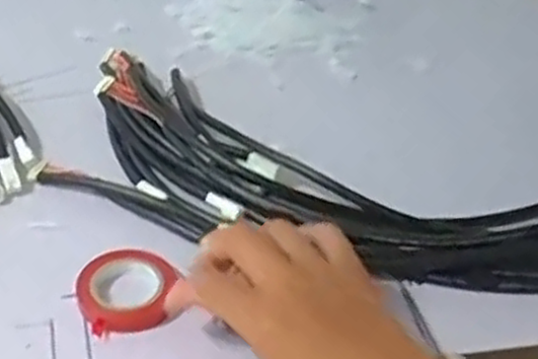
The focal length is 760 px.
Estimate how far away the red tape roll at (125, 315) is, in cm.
45.4
